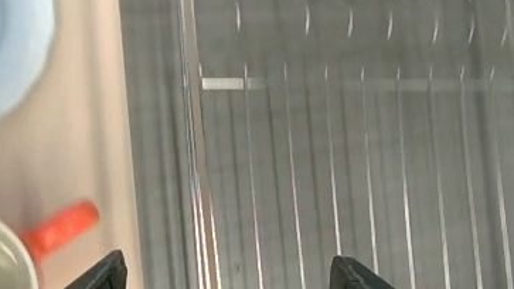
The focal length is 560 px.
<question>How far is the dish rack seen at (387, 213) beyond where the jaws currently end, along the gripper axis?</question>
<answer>around 18.3 centimeters</answer>
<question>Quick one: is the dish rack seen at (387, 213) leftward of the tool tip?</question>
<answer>no</answer>
